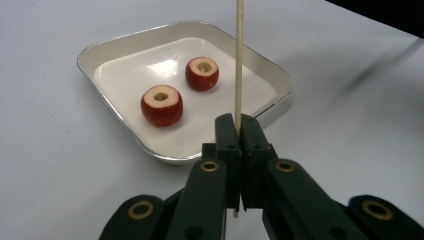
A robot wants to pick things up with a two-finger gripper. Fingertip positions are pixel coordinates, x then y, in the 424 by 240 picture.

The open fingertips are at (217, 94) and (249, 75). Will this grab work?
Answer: No

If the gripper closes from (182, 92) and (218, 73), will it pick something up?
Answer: Yes

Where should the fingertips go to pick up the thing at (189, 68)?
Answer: [[173, 78], [227, 85]]

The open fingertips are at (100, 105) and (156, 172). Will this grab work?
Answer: No

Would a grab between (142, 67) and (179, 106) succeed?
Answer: No

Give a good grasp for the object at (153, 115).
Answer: [[128, 116], [195, 112]]

